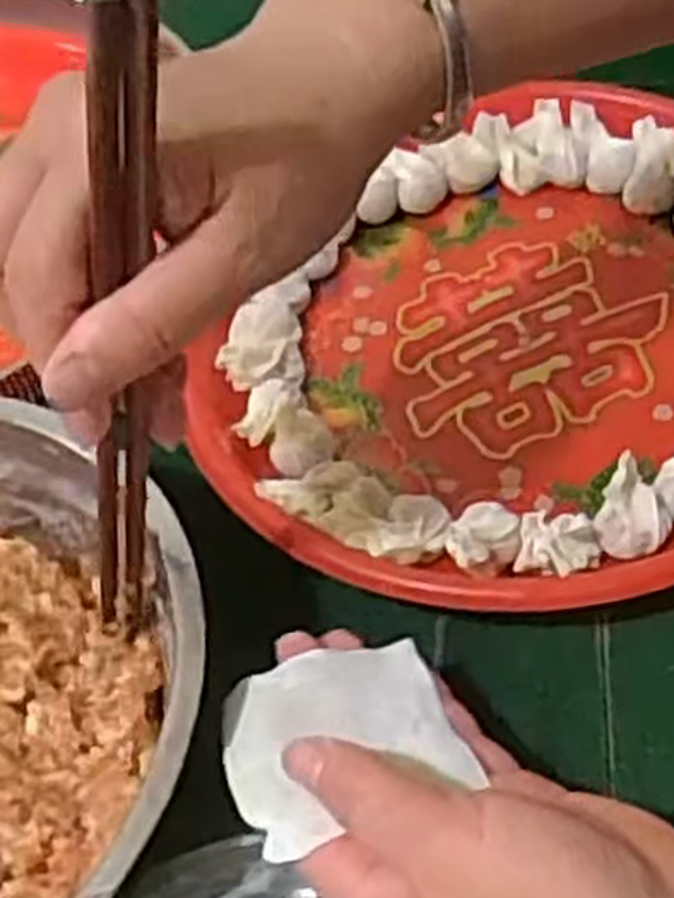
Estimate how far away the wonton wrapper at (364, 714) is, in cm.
35.2
